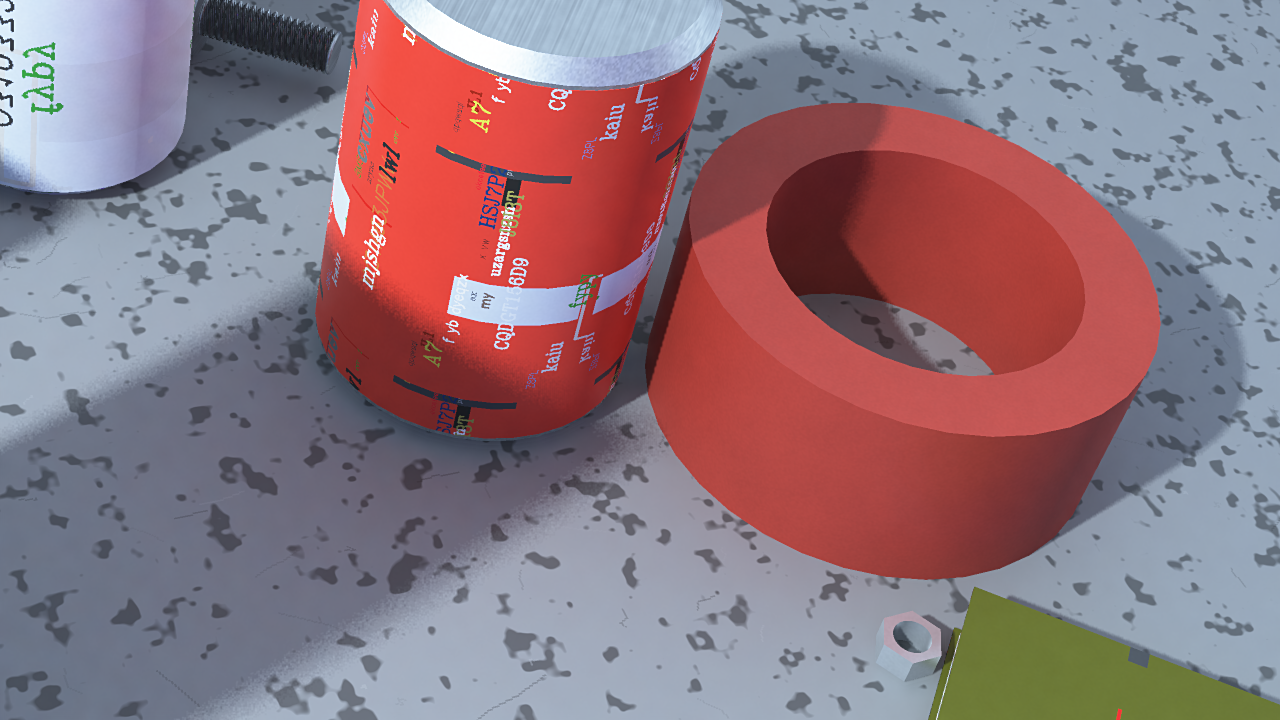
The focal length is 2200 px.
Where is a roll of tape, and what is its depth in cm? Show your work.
Position in the image: (858, 415)
Edges: (677, 242), (1110, 440)
Span in pixels = √((1110 − 677)² + (440 − 242)²) = 476 px
True span ≈ 10.7 cm
Distance = focal length × true span / span in pixels = 2200 × 10.7 / 476 = 49.5 cm
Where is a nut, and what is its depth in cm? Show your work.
Position in the image: (912, 634)
Edges: (908, 612), (908, 680)
Span in pixels = 680 − 612 = 68 px
True span ≈ 1.5 cm
Distance = focal length × true span / span in pixels = 2200 × 1.5 / 68 = 48.5 cm
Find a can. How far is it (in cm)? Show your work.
Position in the image: (503, 202)
Edges: (333, 181), (661, 229)
Span in pixels = √((661 − 333)² + (229 − 181)²) = 331 px
True span ≈ 7.2 cm
Distance = focal length × true span / span in pixels = 2200 × 7.2 / 331 = 47.9 cm
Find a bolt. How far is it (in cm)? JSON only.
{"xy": [265, 33], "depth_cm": 56.9}
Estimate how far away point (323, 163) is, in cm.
55.8
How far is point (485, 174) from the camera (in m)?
0.442
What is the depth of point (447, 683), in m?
0.451
